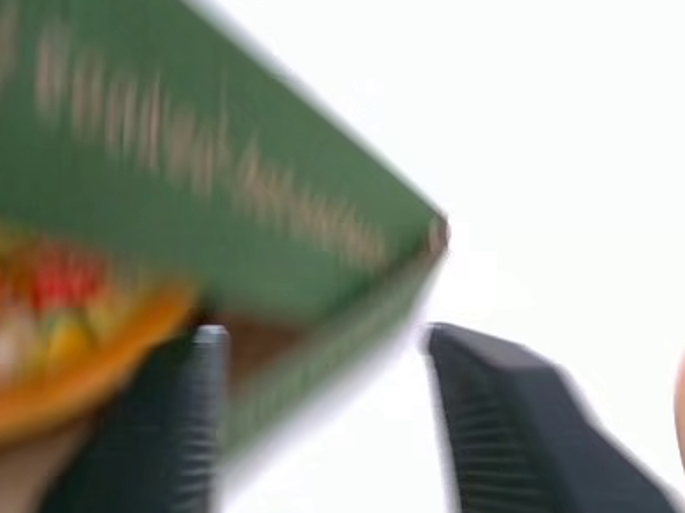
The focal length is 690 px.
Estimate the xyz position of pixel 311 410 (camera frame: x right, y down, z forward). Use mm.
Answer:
(-9, 45, 200)

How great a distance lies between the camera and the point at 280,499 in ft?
0.591

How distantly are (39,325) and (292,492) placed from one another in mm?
84

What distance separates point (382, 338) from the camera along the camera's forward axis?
0.701 feet

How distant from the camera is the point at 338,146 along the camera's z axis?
16.1 cm

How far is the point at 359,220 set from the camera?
18.4cm

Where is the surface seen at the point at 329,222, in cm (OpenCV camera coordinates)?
(-0.4, -0.9, 17.4)

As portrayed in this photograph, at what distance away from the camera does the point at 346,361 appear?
0.202 metres

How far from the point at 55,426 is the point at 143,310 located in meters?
0.040

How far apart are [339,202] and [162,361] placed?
98 millimetres

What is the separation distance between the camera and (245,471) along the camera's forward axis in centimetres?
18.4

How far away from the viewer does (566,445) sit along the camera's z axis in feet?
0.227

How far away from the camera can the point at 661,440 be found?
0.218m

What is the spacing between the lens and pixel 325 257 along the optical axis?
0.180 meters

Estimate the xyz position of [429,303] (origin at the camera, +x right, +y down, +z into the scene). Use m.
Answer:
(0.029, 0.016, 0.237)
